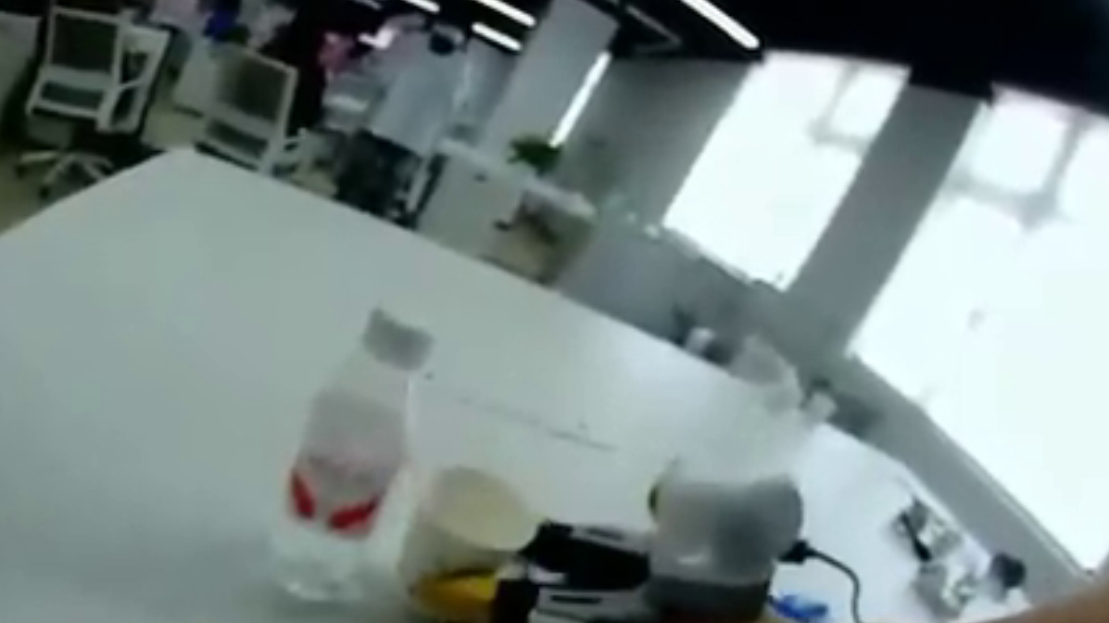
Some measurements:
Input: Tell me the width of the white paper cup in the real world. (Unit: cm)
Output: 7.4 centimetres
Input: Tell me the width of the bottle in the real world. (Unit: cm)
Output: 4.9 centimetres
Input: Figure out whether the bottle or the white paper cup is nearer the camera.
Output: the bottle
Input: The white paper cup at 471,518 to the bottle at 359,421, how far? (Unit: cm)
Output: 9.6 centimetres
